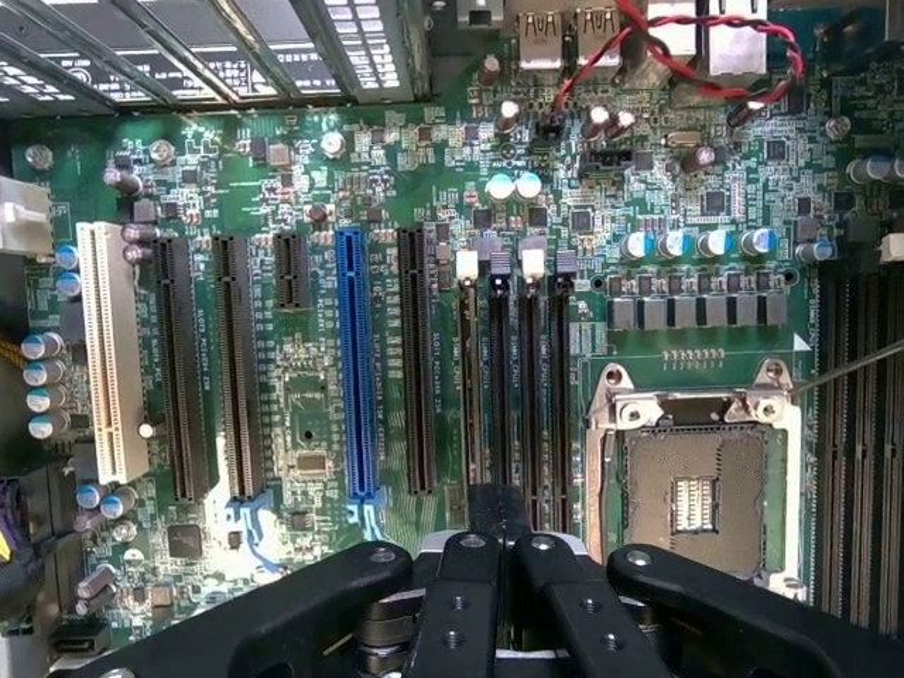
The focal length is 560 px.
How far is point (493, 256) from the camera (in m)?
0.174
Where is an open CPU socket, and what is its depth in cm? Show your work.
Position in the image: (701, 489)
Edge pixels: (586, 482), (801, 478)
Span in the image = √((801 - 586)² + (482 - 478)²) = 215 px
True span ≈ 7.8 cm
Depth = focal length · true span / span in the image = 560 · 7.8 / 215 = 20.3 cm
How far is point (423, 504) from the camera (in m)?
0.200
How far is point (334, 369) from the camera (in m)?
0.196
